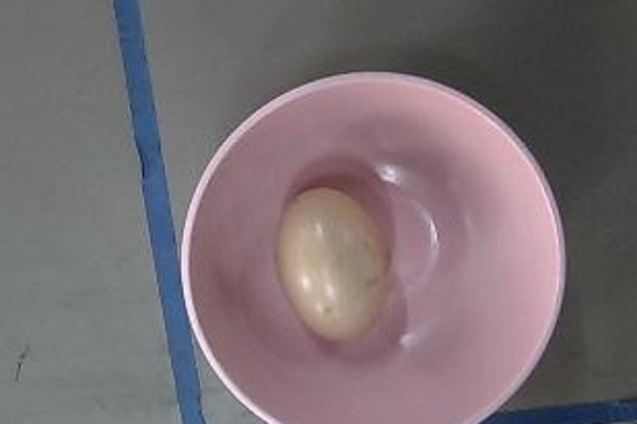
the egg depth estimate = 35.1 centimeters
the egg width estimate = 4.2 centimeters
